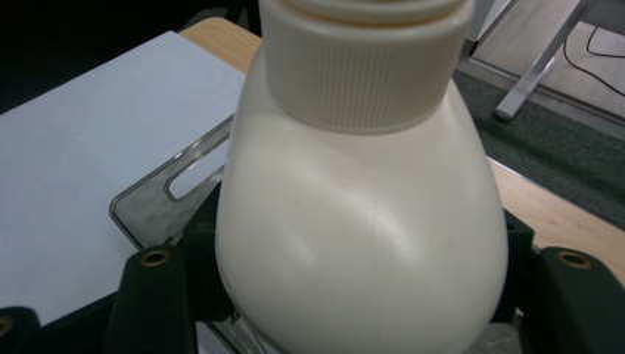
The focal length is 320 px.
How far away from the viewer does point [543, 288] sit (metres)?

0.065

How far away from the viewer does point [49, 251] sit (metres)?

0.261

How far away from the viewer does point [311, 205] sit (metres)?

0.062

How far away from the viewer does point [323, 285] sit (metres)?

0.057

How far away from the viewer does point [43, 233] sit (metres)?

0.270

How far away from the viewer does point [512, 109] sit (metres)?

1.226

